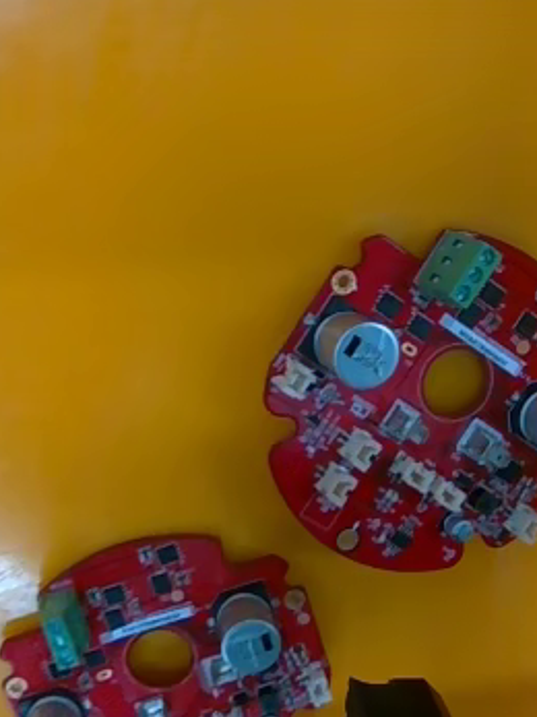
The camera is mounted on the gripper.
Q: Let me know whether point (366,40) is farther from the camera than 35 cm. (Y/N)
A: N
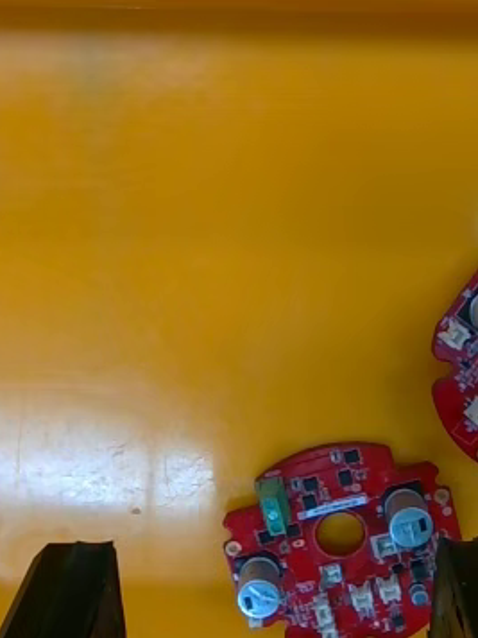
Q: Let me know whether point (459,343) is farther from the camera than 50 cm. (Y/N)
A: N
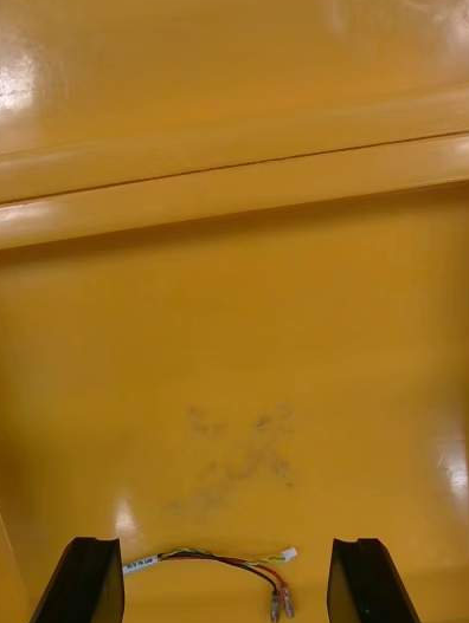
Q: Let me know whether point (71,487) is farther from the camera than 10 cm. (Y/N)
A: Y
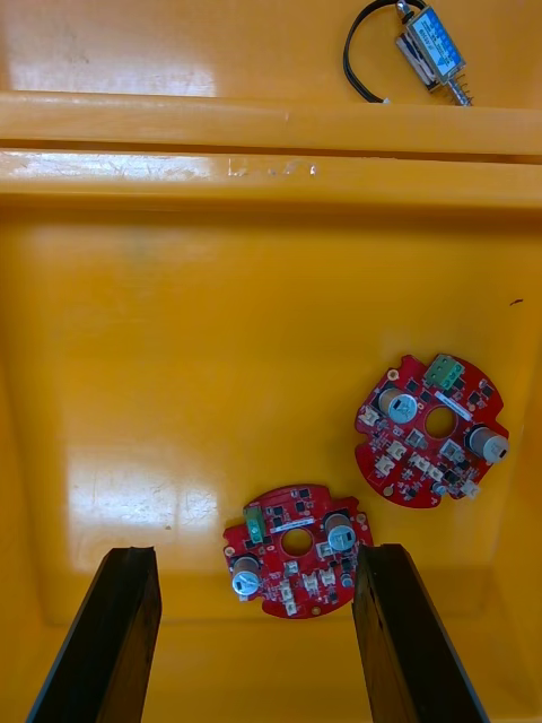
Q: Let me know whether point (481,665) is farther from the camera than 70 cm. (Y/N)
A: N
